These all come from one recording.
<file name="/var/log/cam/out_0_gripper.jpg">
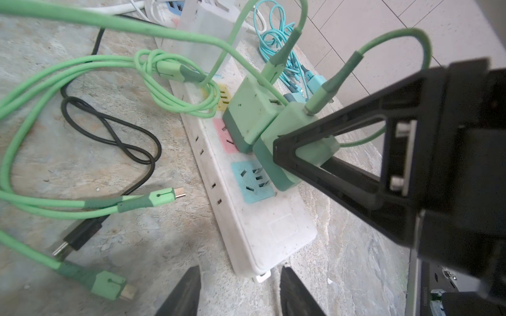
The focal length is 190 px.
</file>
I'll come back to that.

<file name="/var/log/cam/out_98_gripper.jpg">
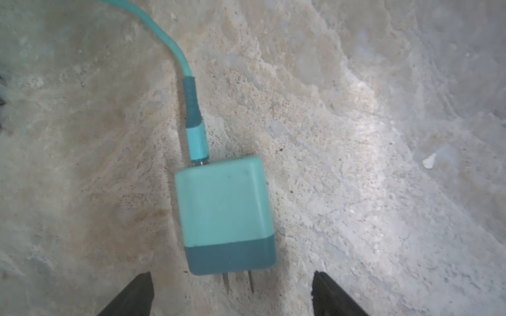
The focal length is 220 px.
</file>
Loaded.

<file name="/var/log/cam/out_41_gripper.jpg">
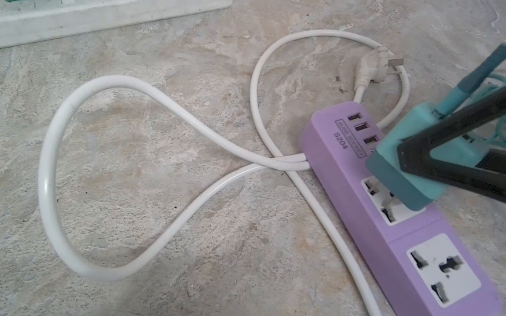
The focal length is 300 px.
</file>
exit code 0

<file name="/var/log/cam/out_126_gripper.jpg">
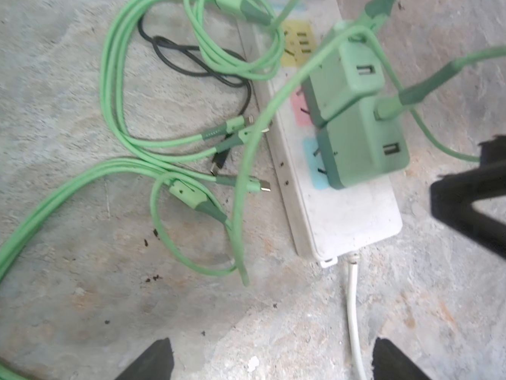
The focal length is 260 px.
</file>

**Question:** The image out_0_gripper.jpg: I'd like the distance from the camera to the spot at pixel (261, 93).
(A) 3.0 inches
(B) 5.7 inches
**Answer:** B

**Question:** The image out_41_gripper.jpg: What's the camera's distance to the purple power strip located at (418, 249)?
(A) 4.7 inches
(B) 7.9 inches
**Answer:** B

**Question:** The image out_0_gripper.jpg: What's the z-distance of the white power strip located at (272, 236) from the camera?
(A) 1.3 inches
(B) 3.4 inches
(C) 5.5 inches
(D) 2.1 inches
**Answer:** C

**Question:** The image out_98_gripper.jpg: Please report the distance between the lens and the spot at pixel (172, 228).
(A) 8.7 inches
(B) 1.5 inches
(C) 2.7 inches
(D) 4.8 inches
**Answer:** D

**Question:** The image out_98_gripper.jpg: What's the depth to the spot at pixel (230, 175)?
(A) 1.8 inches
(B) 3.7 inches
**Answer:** B

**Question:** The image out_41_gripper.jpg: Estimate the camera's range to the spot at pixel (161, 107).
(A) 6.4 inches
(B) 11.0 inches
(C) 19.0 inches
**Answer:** B

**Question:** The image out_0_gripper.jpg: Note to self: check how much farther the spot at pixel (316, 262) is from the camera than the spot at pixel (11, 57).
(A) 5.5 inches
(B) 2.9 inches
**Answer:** B

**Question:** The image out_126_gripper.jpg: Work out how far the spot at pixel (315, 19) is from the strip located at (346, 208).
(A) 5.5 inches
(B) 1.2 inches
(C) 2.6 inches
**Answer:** A

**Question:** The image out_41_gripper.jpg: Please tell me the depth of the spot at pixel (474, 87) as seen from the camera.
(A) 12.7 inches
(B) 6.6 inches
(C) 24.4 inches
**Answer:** B

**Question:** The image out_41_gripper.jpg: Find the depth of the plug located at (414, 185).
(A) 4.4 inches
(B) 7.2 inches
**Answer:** B

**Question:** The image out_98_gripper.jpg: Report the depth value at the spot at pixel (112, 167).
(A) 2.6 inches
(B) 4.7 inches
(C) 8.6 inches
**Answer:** B

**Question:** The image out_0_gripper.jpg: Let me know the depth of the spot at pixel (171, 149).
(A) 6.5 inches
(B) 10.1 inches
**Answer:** A

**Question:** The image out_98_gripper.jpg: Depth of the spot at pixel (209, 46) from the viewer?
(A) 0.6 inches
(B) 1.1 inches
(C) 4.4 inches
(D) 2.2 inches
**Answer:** C

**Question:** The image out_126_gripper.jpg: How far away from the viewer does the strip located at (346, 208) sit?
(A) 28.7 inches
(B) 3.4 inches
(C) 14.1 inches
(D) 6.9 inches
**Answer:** D

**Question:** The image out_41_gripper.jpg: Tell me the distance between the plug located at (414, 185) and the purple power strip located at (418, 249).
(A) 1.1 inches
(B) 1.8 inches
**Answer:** B

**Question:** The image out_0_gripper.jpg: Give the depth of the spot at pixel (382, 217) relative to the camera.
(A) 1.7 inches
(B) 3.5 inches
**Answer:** B

